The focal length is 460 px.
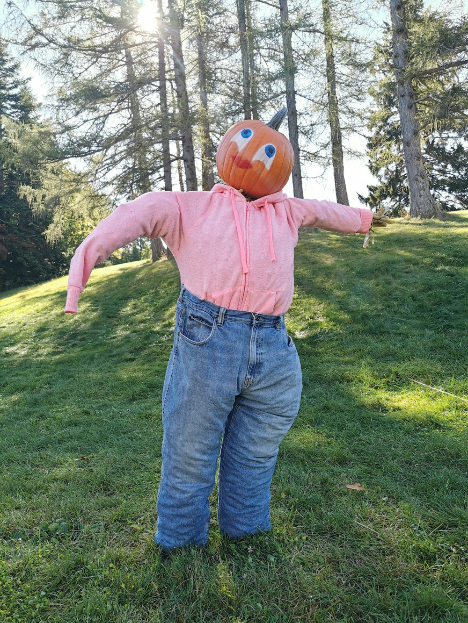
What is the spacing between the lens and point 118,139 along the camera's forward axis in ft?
35.8

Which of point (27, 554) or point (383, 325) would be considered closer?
point (27, 554)

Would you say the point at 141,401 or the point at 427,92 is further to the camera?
the point at 427,92

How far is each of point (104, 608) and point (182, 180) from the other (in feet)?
51.6

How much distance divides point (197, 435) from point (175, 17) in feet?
36.1

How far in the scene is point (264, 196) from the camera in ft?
7.57

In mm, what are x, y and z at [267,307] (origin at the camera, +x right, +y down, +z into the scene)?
(155, -19, 2129)

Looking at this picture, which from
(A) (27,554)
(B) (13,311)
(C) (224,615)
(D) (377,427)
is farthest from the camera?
(B) (13,311)

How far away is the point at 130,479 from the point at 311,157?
37.9ft

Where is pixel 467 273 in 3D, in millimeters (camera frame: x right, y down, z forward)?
(3520, -579, 6941)

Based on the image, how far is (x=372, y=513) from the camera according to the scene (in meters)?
2.62

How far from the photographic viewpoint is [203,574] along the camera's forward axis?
84.0 inches

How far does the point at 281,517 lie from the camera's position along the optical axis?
104 inches

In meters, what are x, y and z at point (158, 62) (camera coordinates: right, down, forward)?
(-2.07, -6.81, 12.58)

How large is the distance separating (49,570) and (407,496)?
2.02 metres

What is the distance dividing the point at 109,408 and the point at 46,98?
1082cm

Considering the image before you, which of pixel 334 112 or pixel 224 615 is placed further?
pixel 334 112

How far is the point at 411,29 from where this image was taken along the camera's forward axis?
10953 millimetres

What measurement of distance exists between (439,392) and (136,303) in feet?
24.8

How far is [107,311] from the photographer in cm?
1042

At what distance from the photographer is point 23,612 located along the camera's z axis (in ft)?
6.59

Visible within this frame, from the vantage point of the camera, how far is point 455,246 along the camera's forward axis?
8.20 meters

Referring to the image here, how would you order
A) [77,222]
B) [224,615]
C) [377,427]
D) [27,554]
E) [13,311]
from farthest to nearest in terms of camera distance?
[77,222]
[13,311]
[377,427]
[27,554]
[224,615]
